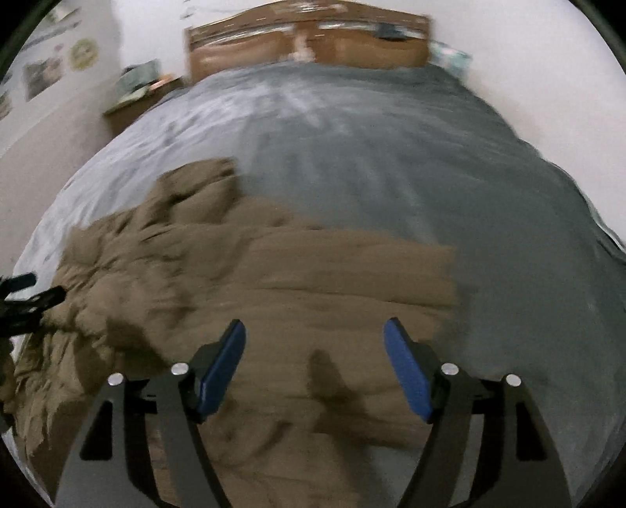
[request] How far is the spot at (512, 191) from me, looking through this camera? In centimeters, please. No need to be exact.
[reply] It's 39cm away.
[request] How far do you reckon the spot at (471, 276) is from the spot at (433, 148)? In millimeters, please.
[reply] approx 359mm
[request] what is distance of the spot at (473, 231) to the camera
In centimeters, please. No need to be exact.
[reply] I'd say 32cm.
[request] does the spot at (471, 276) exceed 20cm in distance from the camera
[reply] Yes.
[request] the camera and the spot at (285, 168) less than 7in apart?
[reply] No.
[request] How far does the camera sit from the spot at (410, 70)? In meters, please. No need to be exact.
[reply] The camera is 1.04m from the spot at (410, 70).
